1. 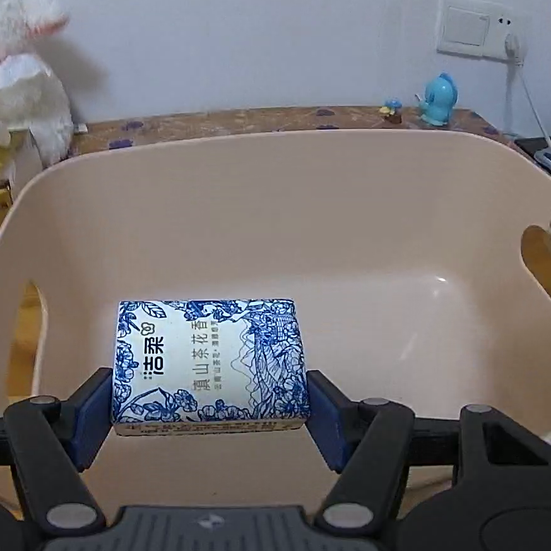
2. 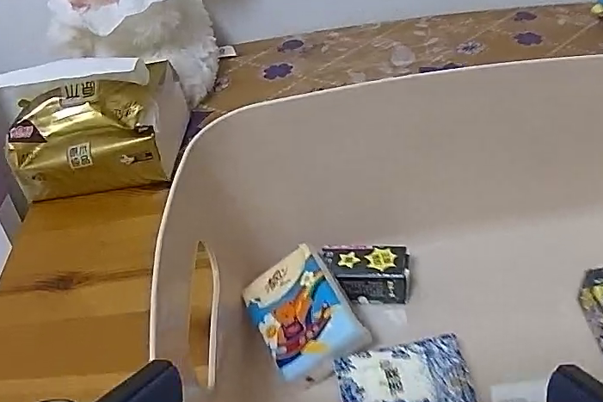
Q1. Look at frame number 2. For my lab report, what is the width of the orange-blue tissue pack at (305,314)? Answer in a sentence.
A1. The breadth of the orange-blue tissue pack at (305,314) is about 4.8 cm.

